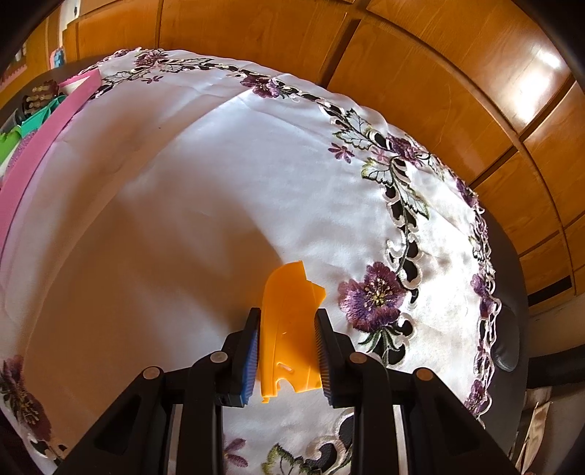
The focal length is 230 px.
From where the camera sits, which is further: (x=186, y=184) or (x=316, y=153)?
(x=316, y=153)

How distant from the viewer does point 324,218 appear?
0.548 ft

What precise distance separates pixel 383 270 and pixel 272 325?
10.6cm

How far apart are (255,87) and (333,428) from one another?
0.339 metres

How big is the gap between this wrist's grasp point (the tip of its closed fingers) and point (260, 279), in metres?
0.028

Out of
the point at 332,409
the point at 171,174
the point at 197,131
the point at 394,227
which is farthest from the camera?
the point at 394,227

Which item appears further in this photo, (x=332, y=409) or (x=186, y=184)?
(x=186, y=184)

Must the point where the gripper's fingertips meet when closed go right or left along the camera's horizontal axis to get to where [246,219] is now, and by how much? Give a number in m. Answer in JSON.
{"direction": "left", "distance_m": 0.028}

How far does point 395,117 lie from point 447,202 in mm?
197

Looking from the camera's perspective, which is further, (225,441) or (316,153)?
(316,153)

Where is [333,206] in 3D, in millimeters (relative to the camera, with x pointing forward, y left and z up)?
(175, -37, 39)

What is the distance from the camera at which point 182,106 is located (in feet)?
0.566

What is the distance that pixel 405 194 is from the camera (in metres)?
0.214

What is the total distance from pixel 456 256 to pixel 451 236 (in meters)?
0.026

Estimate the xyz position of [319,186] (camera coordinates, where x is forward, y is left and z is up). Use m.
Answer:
(0.179, -0.026, 0.057)

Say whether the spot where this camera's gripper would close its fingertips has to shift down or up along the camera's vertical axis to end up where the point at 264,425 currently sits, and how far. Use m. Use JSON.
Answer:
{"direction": "down", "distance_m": 0.056}

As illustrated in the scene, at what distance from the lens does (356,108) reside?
0.862 feet

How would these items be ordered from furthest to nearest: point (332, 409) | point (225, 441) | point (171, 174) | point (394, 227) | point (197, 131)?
point (394, 227) > point (197, 131) > point (171, 174) > point (332, 409) > point (225, 441)

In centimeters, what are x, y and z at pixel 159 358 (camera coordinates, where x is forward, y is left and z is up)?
(9.6, 6.8, -5.5)

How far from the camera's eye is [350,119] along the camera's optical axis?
0.244 m

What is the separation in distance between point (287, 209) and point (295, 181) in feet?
0.097

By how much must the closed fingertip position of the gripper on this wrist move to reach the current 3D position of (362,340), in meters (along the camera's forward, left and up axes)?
(0.005, -0.048, -0.019)

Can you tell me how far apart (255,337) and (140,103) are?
0.252 m

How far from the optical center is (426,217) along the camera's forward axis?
212 mm

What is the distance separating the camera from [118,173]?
126 millimetres

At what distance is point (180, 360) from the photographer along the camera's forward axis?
0.100 metres

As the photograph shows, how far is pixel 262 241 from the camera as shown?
144 millimetres
